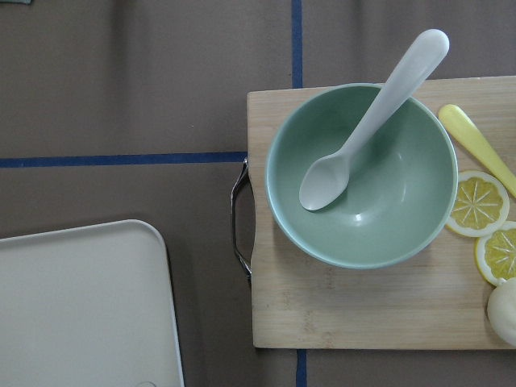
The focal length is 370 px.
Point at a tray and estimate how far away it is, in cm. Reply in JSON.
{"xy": [89, 320], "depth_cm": 36.9}
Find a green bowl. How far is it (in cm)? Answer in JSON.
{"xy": [395, 205], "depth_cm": 30.0}
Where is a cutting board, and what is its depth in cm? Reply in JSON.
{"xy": [423, 302], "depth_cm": 32.7}
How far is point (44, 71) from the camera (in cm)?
39.3
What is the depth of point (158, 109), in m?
0.377
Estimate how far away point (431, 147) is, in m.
0.275
